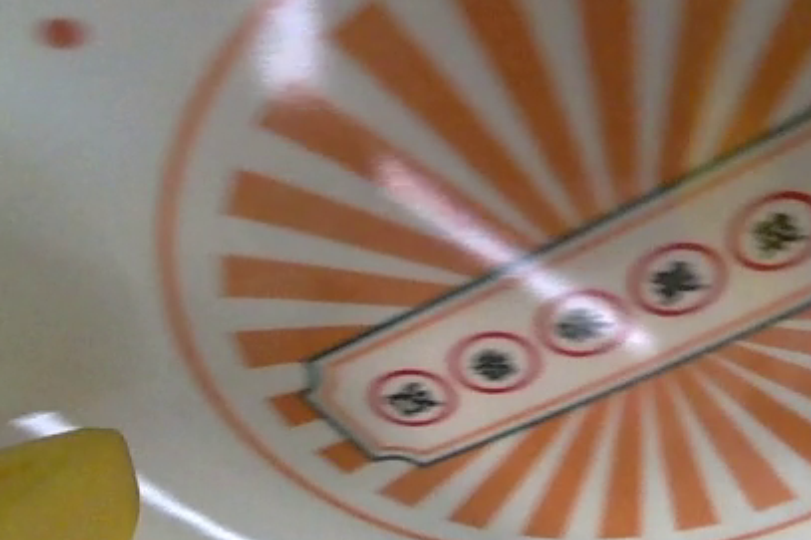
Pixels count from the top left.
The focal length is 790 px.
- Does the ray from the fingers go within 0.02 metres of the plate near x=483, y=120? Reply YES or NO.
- NO
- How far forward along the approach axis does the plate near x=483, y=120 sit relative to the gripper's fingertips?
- 7 millimetres in the pointing direction.
